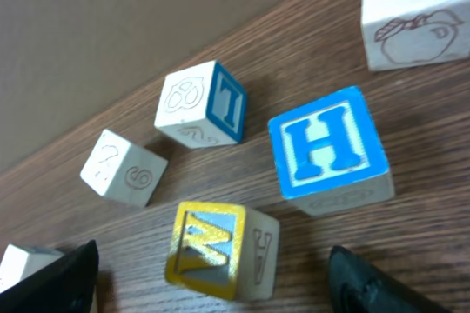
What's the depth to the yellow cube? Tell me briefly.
The depth is 9.6 cm.

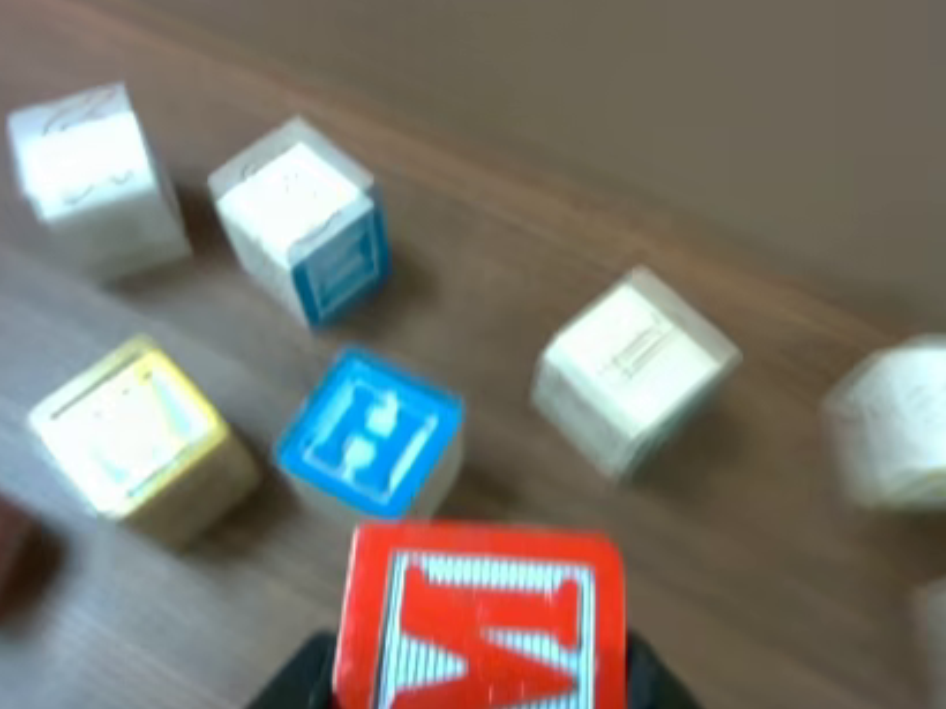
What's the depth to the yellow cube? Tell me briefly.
The depth is 16.4 cm.

